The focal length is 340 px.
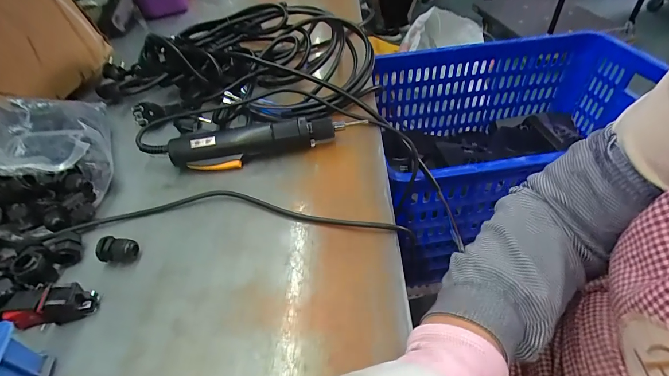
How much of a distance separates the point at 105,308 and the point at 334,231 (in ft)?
0.723

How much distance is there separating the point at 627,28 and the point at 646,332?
7.473 ft

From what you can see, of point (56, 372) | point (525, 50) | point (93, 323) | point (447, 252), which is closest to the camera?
point (56, 372)

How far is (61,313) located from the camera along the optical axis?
11.28 inches

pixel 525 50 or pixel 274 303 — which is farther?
pixel 525 50

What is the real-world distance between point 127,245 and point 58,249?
68 mm

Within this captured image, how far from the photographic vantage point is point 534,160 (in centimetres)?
50.3

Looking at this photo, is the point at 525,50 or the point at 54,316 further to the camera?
the point at 525,50

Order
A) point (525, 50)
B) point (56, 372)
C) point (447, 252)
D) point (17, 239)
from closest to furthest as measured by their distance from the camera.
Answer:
point (56, 372) → point (17, 239) → point (447, 252) → point (525, 50)

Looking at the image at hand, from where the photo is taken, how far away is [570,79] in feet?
2.934

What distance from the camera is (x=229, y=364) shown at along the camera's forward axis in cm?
25.8

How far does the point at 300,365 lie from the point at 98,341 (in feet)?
0.572

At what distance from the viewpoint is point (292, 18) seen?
0.596 meters

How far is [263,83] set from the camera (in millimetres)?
590

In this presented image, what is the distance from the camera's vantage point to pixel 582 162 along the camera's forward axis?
263 mm

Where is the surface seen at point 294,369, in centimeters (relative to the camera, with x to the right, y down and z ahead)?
(-3.1, 13.7, 25.3)

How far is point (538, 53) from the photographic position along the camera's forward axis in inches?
33.05

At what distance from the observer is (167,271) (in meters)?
0.327

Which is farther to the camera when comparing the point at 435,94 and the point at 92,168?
the point at 435,94

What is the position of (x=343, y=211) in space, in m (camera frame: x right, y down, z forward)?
(0.013, 0.035, 0.487)

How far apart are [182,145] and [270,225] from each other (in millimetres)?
162

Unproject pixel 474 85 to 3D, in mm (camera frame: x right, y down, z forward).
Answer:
(364, -266, 869)

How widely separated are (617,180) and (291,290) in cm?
26.3
